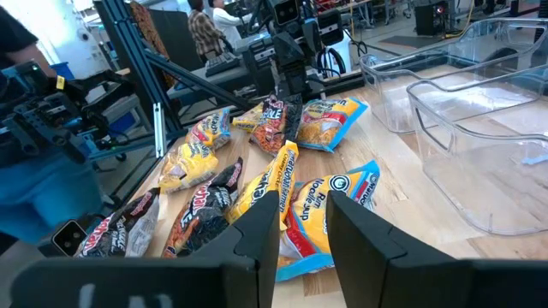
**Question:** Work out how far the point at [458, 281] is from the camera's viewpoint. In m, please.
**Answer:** 0.037

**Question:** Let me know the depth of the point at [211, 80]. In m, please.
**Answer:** 1.218

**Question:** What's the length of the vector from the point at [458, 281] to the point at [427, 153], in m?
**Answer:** 0.356

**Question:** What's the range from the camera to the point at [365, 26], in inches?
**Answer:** 200.6

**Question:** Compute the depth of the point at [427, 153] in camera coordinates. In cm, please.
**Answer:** 34.9

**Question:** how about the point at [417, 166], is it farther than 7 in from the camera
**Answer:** yes

